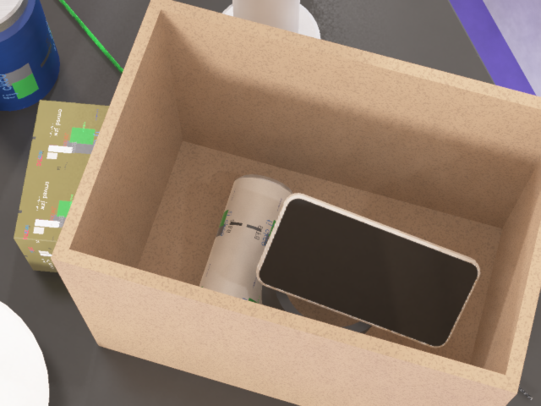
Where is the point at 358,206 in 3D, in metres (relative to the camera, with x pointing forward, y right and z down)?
(0.970, 0.075, 0.003)

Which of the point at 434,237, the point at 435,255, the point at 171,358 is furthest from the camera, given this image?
the point at 434,237

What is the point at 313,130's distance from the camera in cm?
89.6

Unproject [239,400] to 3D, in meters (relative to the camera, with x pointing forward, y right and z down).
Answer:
(0.913, -0.025, 0.157)

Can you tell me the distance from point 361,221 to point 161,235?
20.8cm

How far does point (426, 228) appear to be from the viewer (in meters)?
0.96

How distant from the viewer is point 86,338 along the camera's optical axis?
0.93m

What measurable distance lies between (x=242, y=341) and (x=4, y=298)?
10.28 inches

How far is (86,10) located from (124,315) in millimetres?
345

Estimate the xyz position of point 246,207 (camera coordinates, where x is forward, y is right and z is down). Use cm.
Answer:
(91.4, -1.9, 0.4)

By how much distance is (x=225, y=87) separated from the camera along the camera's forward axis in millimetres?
872

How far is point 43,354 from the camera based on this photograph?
92.6cm

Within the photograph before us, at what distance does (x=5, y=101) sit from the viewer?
3.223 feet

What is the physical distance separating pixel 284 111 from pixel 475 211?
0.19 metres

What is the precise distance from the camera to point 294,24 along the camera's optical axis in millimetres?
944

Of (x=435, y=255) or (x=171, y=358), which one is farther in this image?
(x=171, y=358)

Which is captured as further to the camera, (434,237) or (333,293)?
(434,237)

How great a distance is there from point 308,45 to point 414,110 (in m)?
0.09

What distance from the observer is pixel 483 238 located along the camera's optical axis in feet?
3.15

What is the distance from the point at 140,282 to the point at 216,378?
215mm

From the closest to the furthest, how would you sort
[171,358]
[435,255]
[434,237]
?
[435,255]
[171,358]
[434,237]

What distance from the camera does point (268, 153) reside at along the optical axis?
3.159ft
